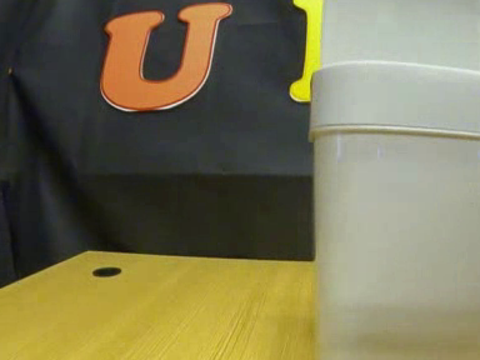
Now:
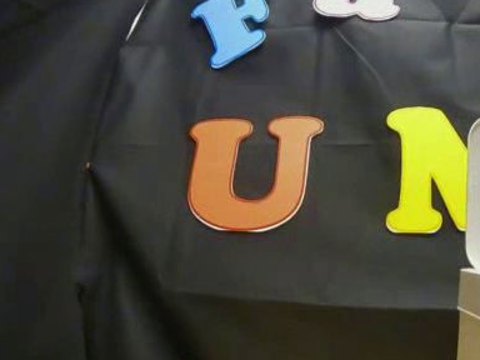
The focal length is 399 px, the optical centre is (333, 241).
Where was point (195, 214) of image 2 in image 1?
[106, 99]
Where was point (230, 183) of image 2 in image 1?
[140, 67]
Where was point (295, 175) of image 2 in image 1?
[202, 54]
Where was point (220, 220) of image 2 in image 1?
[129, 102]
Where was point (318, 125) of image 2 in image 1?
[227, 9]
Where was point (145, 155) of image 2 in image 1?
[63, 54]
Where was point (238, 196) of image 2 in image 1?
[146, 78]
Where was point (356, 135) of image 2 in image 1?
[264, 16]
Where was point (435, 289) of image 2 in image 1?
hidden
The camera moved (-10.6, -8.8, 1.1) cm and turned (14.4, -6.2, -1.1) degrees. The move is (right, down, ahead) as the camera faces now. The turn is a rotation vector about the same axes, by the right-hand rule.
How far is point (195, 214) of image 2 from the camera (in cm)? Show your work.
Same point in image 1: (106, 99)
Lens distortion: too large to triangulate
Estimated depth ≈ 82.1 cm
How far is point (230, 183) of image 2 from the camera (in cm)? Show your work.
Same point in image 1: (140, 67)
Lens distortion: too large to triangulate
Estimated depth ≈ 83.2 cm
